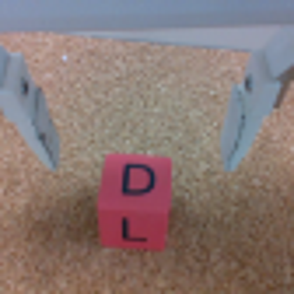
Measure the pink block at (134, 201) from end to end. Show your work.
Real span ≈ 4.6 cm
Endpoints: (134, 155), (134, 246)
Span in pixels = 246 − 155 = 91 px
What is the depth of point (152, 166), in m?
0.180
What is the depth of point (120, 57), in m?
0.310
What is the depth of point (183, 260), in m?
0.188
